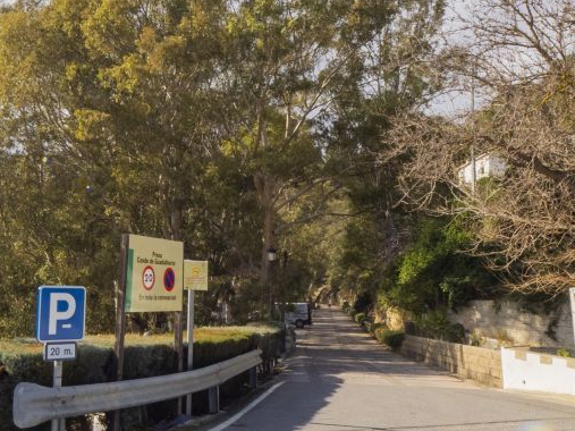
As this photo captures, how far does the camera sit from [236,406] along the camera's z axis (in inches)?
496

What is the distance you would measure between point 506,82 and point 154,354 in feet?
34.2

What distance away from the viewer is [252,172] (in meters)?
25.6

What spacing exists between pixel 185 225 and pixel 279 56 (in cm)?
723

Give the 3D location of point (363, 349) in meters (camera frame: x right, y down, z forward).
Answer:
(3.31, 6.27, 33.89)

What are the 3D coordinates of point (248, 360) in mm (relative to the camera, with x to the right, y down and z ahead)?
(-848, 2926, 14358)

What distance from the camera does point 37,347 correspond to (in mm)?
7697

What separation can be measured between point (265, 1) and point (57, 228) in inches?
428

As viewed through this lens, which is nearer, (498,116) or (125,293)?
(125,293)

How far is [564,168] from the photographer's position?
49.5 ft

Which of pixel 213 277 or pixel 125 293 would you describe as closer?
pixel 125 293

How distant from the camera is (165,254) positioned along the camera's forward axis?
9.98 meters

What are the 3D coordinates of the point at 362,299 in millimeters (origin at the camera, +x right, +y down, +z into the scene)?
(5823, 7046, 60649)

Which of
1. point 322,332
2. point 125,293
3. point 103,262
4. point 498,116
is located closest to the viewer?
point 125,293

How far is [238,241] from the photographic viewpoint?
2769cm

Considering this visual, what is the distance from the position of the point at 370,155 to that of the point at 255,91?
537 cm

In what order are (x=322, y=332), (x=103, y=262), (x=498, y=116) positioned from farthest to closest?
(x=322, y=332)
(x=103, y=262)
(x=498, y=116)

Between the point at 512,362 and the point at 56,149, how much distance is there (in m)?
14.3

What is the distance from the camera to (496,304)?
95.7 ft

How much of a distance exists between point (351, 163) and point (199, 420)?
1955 cm

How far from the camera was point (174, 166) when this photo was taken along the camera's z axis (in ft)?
74.6

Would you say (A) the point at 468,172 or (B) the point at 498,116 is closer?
(B) the point at 498,116

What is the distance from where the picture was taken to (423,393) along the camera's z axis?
595 inches
